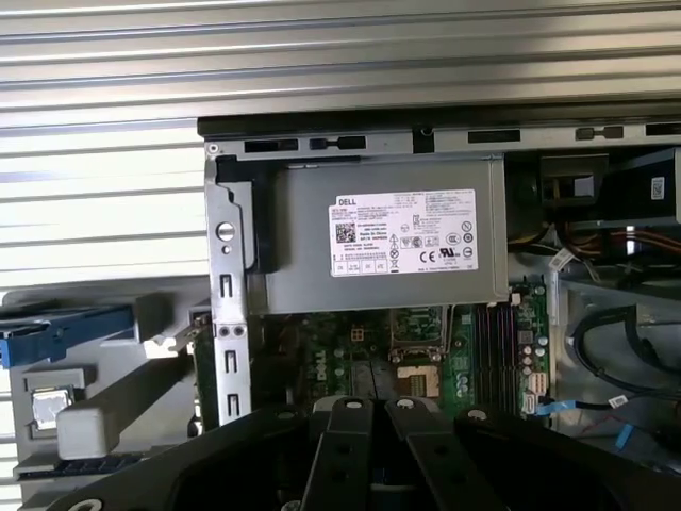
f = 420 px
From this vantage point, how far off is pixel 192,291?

About 0.378 metres

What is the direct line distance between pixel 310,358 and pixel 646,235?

About 0.304 metres

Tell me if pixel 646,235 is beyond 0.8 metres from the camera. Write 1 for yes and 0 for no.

0

